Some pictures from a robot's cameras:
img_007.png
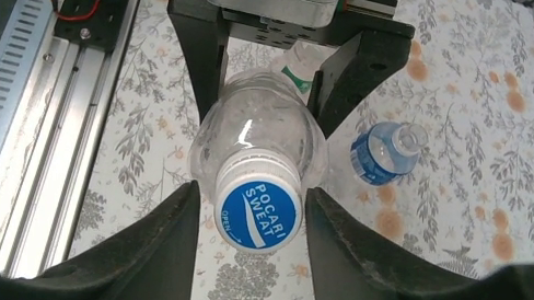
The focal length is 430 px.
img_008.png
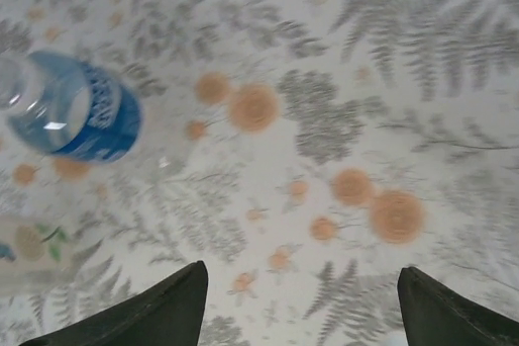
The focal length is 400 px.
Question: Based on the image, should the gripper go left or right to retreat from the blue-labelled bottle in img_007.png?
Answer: Left

